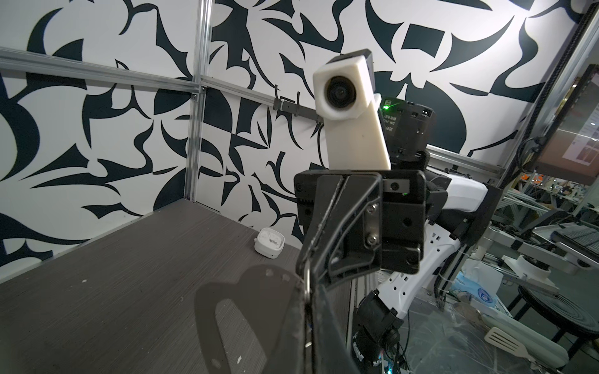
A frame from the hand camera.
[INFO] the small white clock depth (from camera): 69.4 centimetres.
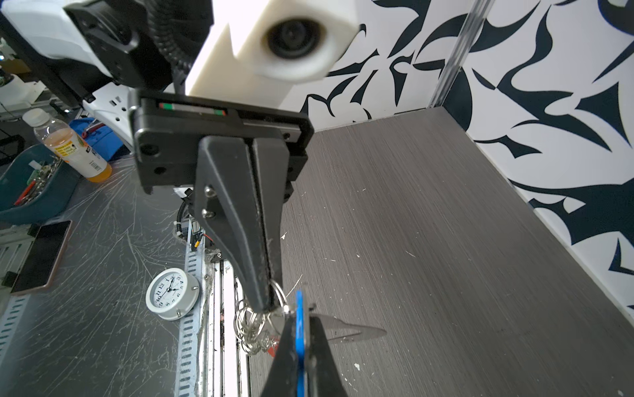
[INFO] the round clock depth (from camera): 43.4 centimetres.
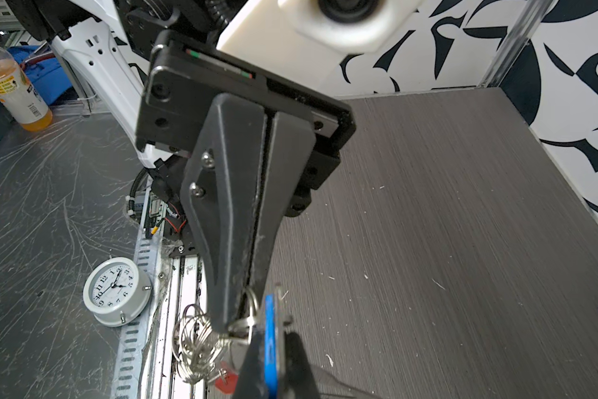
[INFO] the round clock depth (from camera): 47.6 centimetres.
